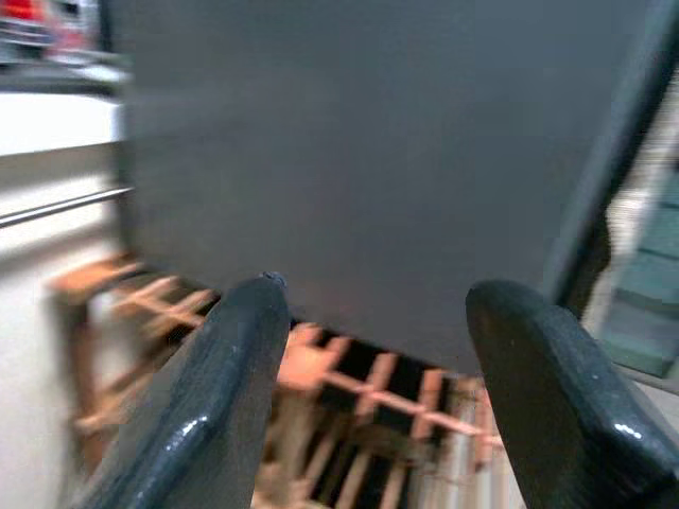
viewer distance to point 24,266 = 37.8 centimetres.
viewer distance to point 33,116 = 35.3 centimetres.
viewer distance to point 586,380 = 6.2 centimetres.
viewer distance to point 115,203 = 44.0 centimetres.
